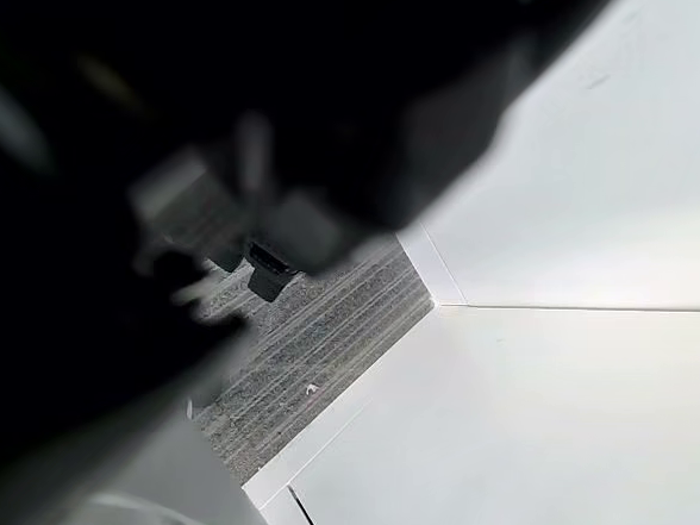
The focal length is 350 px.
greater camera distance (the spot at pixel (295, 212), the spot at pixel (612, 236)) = spot at pixel (612, 236)
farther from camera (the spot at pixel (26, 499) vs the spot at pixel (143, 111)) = spot at pixel (143, 111)
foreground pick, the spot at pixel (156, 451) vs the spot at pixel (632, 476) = spot at pixel (156, 451)
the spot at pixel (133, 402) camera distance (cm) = 7.6
